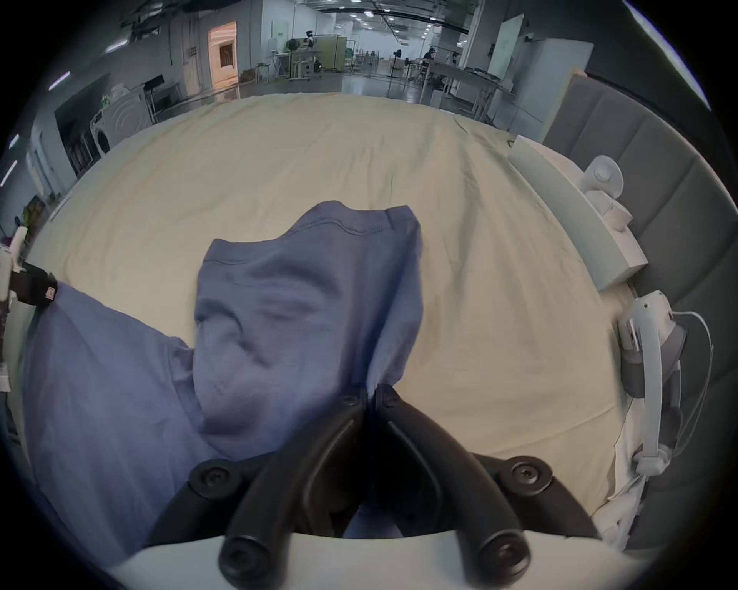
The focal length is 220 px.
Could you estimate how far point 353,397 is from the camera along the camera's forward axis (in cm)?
8.8

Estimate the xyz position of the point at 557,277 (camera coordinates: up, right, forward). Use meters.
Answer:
(0.018, 0.188, 0.166)

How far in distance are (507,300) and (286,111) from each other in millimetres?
465

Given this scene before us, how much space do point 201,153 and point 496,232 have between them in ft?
1.266

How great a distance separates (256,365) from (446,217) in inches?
7.02

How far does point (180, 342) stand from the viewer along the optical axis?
97mm

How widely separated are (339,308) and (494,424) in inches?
4.42

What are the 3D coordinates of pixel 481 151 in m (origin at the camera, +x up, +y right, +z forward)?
(0.249, 0.195, 0.294)

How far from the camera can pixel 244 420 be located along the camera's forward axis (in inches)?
3.20

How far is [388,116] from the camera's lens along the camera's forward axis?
0.324 meters

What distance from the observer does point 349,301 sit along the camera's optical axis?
11.4cm

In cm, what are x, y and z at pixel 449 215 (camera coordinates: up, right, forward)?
(7.1, 7.1, 17.9)

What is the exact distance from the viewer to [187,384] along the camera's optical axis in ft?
0.275

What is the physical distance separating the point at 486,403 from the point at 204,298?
0.571 ft

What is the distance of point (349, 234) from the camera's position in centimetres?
13.8

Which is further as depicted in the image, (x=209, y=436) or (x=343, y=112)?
(x=343, y=112)

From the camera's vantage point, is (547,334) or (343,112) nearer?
(547,334)

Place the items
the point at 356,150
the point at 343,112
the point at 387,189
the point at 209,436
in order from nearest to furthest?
the point at 209,436 → the point at 387,189 → the point at 356,150 → the point at 343,112

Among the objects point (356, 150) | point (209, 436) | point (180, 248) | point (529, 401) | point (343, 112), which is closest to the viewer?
point (209, 436)

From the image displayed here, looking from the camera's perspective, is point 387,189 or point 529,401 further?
point 387,189

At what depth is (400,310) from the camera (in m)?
0.116

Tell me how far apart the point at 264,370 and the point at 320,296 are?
0.156ft

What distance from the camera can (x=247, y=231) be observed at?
14.2cm
